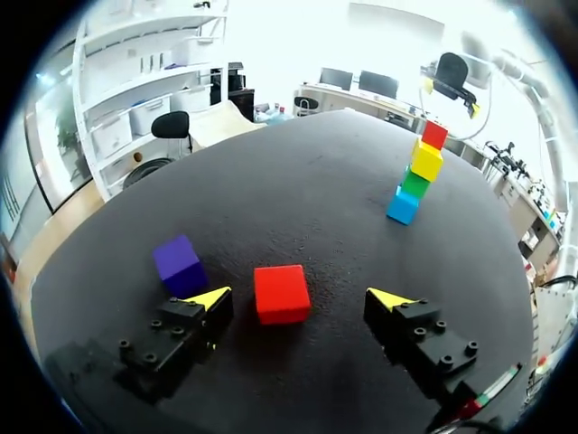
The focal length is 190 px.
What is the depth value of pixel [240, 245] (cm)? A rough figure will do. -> 17 cm
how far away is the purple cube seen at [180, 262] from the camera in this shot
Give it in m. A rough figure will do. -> 0.11 m
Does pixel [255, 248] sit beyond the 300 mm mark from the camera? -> nope
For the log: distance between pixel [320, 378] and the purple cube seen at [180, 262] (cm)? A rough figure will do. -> 12 cm
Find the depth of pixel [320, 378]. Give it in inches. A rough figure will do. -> 4 in
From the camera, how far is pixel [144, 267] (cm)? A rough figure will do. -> 13 cm
